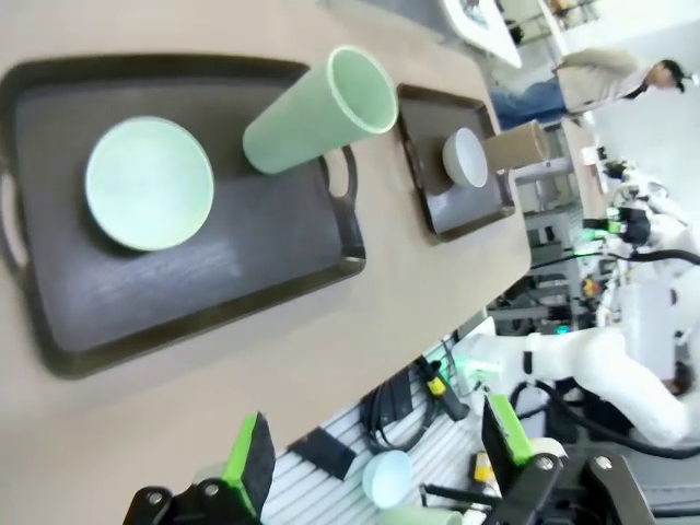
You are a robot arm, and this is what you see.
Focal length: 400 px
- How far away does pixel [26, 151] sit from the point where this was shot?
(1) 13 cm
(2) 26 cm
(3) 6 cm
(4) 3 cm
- 2
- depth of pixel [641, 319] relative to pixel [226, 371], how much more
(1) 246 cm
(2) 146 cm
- 2
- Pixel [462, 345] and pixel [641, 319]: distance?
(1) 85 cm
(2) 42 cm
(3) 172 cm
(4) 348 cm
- 3
